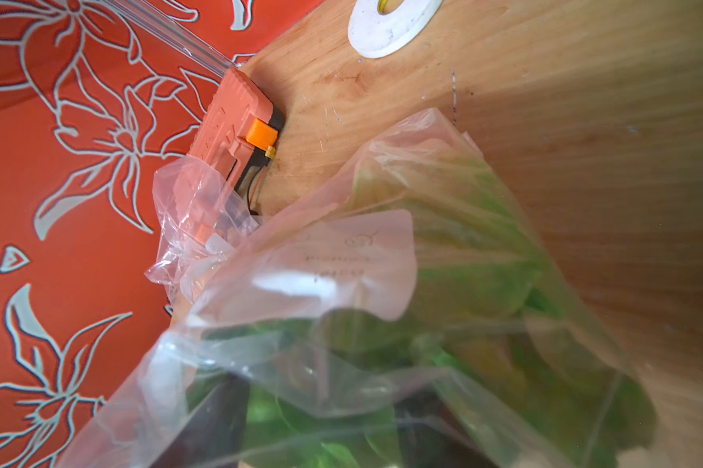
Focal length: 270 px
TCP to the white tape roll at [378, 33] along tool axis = 29 cm.
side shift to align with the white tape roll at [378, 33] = Right 6 cm.
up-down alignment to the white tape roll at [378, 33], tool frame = Up 13 cm.
